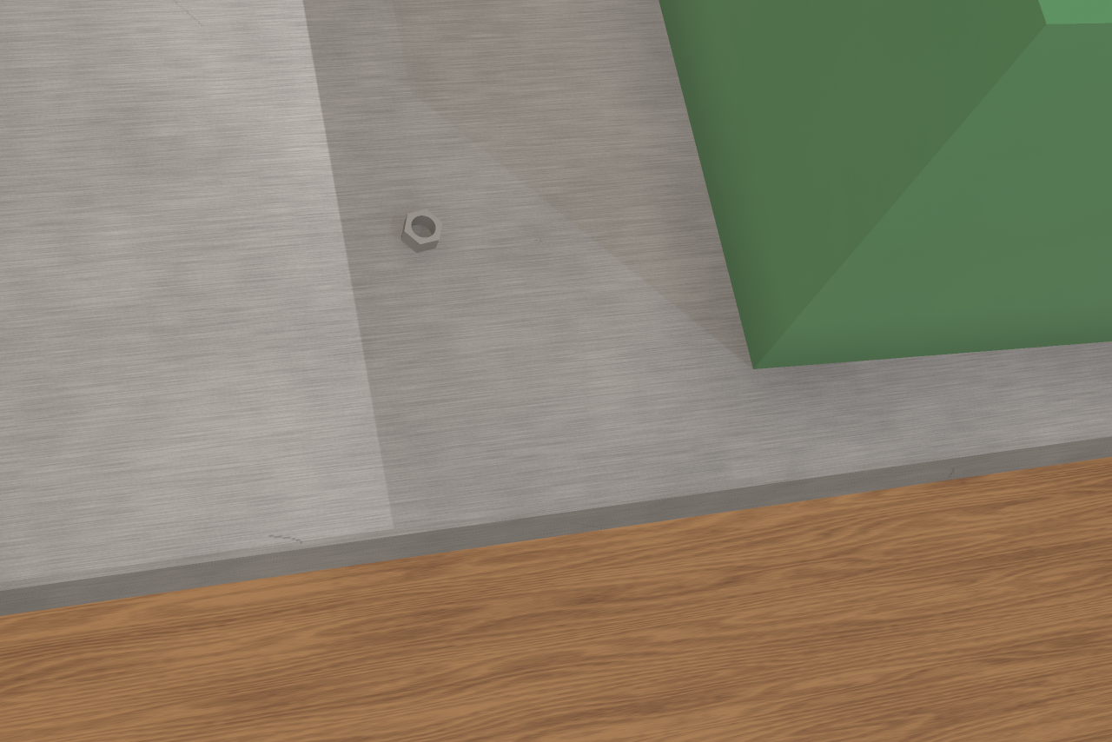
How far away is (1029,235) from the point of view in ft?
2.068

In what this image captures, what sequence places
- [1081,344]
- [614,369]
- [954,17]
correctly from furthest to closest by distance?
1. [1081,344]
2. [614,369]
3. [954,17]

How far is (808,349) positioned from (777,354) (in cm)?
1.1

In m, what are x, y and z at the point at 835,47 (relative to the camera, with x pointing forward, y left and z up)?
(0.616, -0.090, 0.105)

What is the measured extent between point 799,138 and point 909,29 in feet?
0.268

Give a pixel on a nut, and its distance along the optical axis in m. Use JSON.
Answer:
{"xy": [424, 221], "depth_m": 0.680}

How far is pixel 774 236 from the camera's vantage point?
26.35 inches

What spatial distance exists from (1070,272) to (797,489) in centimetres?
12.4

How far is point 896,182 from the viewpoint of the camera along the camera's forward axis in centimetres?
58.4

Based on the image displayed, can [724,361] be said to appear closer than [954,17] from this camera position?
No

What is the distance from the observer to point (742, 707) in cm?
133.5

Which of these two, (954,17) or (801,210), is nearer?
(954,17)

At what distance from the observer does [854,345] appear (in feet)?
2.271

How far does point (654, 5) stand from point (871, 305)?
16.9cm

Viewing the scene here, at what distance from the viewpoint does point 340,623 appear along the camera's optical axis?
4.209 feet

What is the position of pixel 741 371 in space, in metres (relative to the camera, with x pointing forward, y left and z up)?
(0.693, -0.068, 0.000)

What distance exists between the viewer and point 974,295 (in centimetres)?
67.1

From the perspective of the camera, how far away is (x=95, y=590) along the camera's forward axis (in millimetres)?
612
